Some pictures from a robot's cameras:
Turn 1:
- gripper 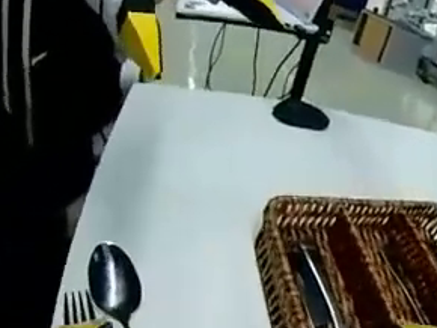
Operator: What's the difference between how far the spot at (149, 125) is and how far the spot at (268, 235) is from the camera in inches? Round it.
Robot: 7 in.
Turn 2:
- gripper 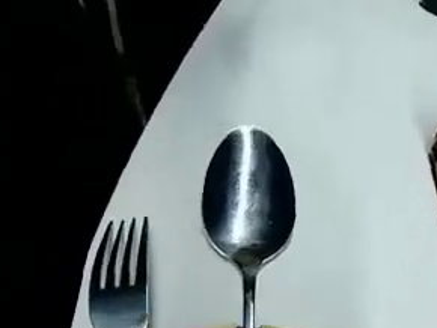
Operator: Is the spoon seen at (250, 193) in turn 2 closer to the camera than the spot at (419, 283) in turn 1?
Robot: Yes.
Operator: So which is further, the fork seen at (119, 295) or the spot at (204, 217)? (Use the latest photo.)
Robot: The spot at (204, 217).
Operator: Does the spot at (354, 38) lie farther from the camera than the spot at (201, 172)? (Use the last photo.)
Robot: Yes.
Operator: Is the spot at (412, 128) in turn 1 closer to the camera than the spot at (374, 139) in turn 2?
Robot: No.
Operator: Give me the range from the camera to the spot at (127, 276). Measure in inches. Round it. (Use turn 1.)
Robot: 9 in.
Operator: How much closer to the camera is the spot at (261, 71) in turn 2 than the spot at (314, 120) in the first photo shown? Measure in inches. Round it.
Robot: 12 in.
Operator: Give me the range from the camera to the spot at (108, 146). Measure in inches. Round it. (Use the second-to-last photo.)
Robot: 16 in.
